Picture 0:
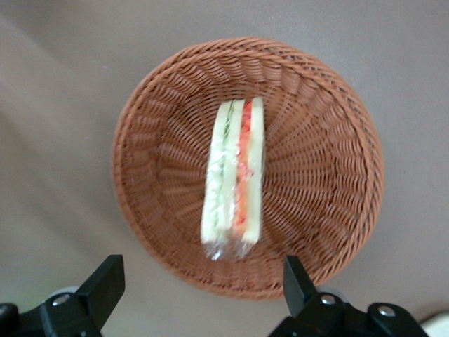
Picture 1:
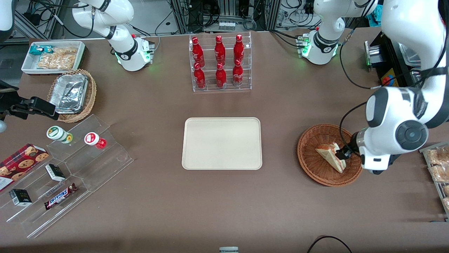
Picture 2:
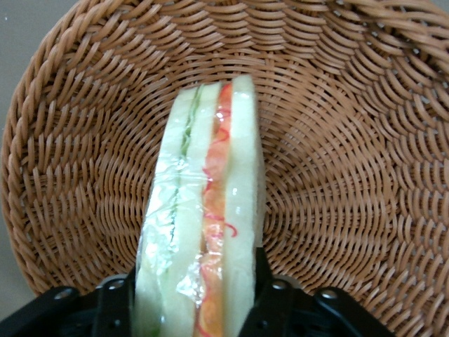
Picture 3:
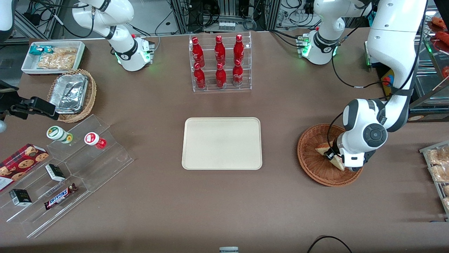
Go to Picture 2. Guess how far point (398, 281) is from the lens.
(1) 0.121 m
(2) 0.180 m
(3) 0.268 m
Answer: 2
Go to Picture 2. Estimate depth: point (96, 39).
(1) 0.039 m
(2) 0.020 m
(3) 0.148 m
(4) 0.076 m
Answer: 3
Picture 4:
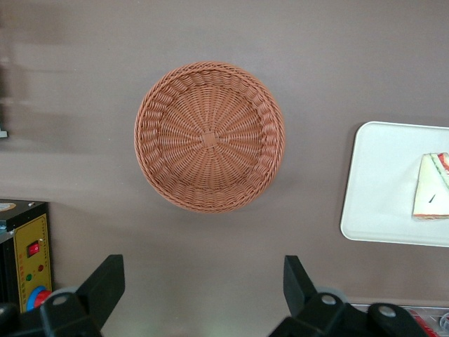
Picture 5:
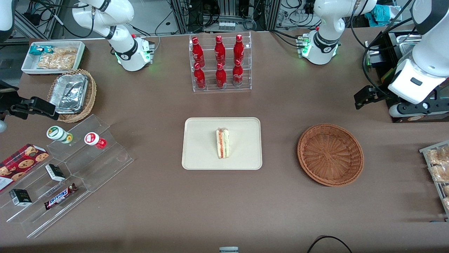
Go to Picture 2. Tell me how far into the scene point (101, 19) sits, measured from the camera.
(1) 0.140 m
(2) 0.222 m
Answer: 1
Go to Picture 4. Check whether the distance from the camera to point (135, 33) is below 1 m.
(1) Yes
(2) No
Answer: 1
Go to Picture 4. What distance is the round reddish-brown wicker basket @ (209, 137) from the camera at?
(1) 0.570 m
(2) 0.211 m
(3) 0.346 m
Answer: 1
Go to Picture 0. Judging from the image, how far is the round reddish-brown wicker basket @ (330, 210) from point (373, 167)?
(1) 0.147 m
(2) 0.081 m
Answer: 2
